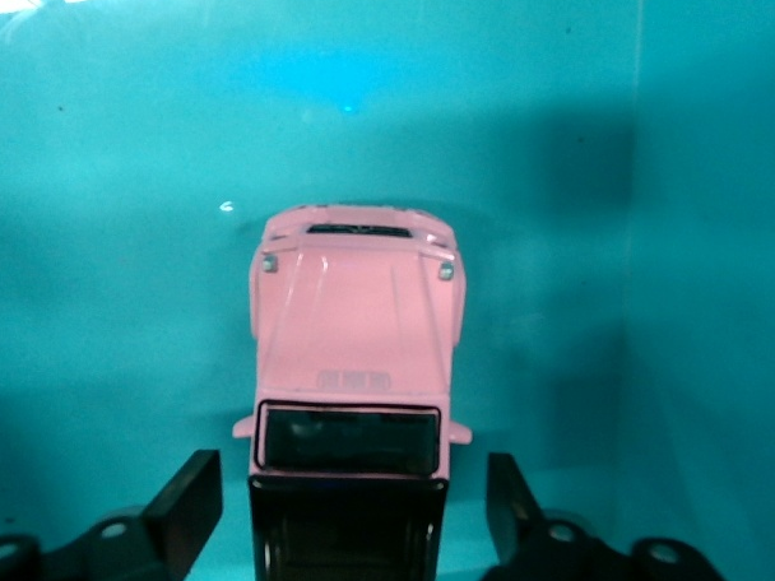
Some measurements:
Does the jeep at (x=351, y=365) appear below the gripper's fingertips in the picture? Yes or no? No.
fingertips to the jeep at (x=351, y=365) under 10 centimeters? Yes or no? Yes.
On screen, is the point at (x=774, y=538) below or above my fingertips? Below.
